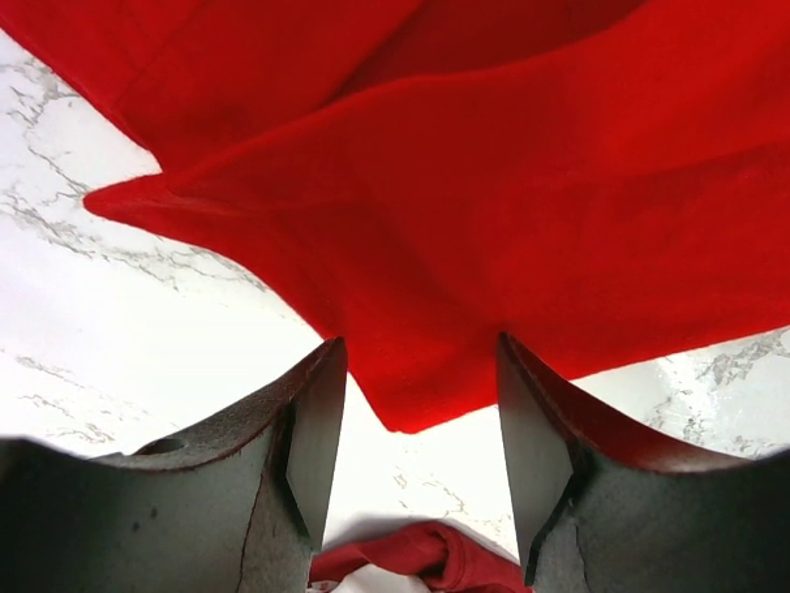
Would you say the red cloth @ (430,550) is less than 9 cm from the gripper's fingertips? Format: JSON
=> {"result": false}
